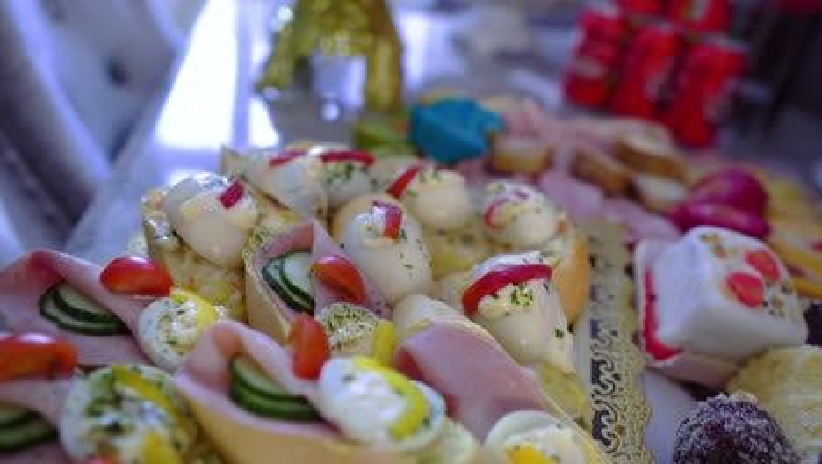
- the depth at the rolled ham slice seen at x=469, y=375? Reply in plain English.
- Roughly 39.4 cm from the viewpoint.
- I need to know which of the red soda can seen at x=705, y=90 and the cucumber slice seen at x=273, y=405 is farther from the camera. Reply in plain English.
- The red soda can is the farther one.
- How far apart are the red soda can seen at x=705, y=90 and the hard-boiled egg slice seen at x=380, y=405 in real space, point to point? Reply in plain English.
- ~50.5 cm
- The hard-boiled egg slice seen at x=380, y=405: how long? Reply in plain English.
- around 4.6 cm
- Who is nearer to the camera, the blue plastic object or the hard-boiled egg slice seen at x=380, y=405? Reply in plain English.
- Pretty sure it's the hard-boiled egg slice.
